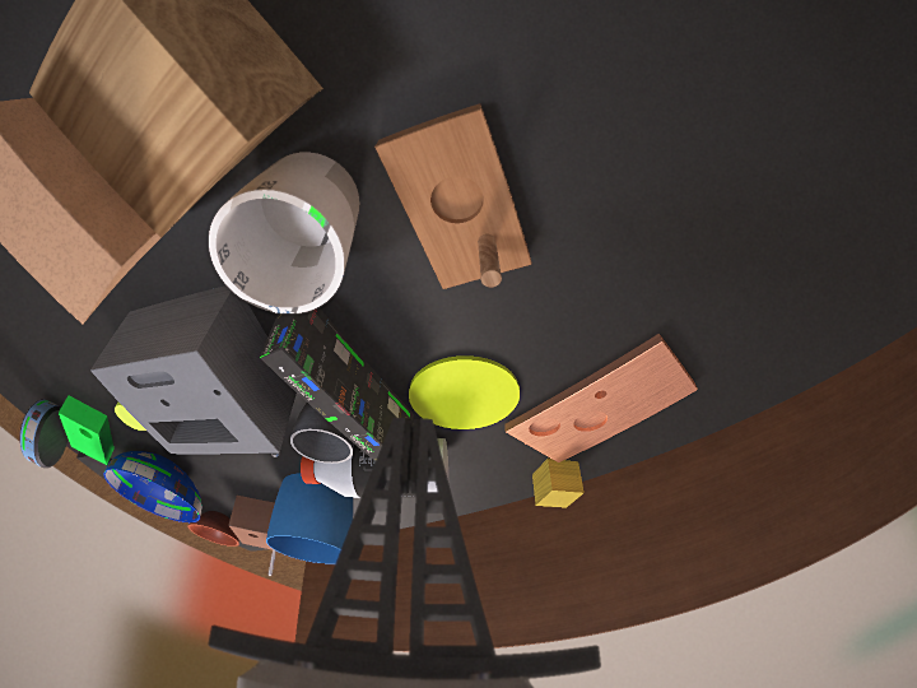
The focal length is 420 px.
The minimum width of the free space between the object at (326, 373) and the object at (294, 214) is 1.2 inches.
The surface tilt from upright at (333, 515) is 2°.
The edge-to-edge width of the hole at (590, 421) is 1.2 inches.
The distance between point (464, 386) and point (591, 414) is 4.7 inches.
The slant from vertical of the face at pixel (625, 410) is 90°.
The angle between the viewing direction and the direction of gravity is 44°.
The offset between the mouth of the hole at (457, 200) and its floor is 0.2 inches.
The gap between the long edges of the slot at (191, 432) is 1.2 inches.
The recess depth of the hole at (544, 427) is 0.2 inches.
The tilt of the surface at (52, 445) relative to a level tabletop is 90°.
